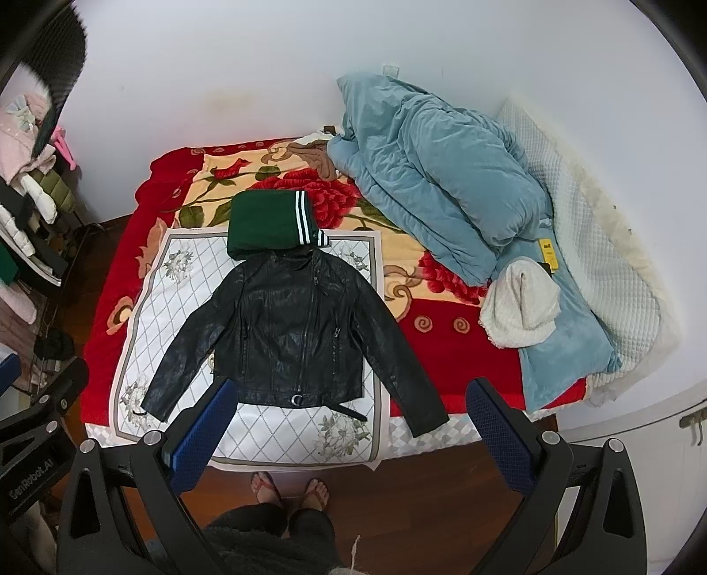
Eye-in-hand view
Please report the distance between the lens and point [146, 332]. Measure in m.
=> 0.584 metres
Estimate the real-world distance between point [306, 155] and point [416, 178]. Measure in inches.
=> 18.0 inches
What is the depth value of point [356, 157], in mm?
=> 964 millimetres
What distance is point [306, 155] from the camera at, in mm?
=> 982 millimetres
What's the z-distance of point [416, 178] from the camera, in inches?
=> 33.6 inches
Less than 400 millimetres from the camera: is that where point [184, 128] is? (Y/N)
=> N
